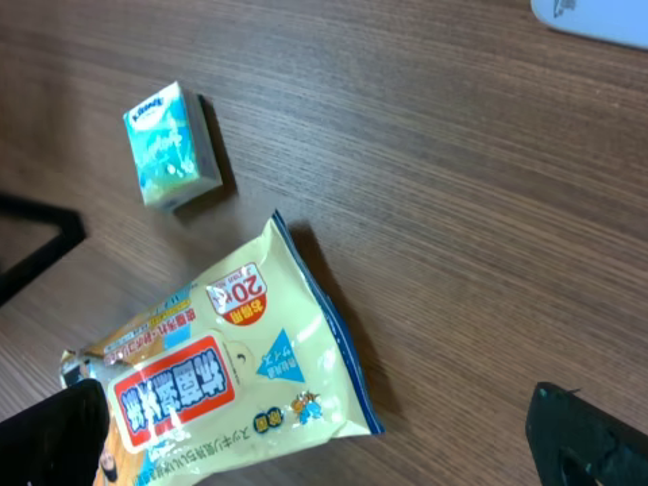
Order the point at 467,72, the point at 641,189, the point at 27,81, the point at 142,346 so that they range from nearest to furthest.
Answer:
1. the point at 641,189
2. the point at 467,72
3. the point at 142,346
4. the point at 27,81

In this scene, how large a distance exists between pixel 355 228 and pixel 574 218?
0.115m

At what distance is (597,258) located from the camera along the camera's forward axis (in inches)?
8.53

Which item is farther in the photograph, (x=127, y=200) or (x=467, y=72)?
(x=127, y=200)

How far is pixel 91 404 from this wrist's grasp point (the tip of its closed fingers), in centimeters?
4.6

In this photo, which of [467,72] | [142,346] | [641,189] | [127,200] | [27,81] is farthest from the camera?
[27,81]

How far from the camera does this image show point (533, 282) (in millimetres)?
227

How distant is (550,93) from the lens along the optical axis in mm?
228

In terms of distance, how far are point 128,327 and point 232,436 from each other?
0.106 meters

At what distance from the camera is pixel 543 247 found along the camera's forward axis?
0.226 metres

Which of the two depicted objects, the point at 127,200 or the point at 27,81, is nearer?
the point at 127,200

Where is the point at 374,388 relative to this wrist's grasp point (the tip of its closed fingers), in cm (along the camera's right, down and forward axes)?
(3.1, 5.0, 16.1)

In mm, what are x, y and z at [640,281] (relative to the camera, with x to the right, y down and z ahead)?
(151, 18, 210)

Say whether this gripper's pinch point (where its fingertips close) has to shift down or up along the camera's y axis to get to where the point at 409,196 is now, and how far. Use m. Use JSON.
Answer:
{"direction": "up", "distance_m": 0.061}

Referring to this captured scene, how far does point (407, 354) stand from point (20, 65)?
1.368 feet

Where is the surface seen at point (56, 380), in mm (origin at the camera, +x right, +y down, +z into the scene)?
(-223, 114, 358)

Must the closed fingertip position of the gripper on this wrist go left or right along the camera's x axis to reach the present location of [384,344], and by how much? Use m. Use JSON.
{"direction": "right", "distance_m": 0.036}

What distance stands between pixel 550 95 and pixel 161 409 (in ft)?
0.946

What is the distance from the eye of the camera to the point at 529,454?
0.736 feet

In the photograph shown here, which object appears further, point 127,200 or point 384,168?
point 127,200

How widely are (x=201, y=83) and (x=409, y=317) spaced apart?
0.712 feet

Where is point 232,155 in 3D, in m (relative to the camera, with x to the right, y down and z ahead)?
(-0.062, -0.060, 0.299)

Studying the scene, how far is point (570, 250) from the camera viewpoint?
0.221 m

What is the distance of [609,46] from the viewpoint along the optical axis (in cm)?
21.8

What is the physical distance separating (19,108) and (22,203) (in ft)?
0.858

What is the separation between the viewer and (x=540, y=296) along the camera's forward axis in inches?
8.87

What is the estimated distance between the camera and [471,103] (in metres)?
0.242
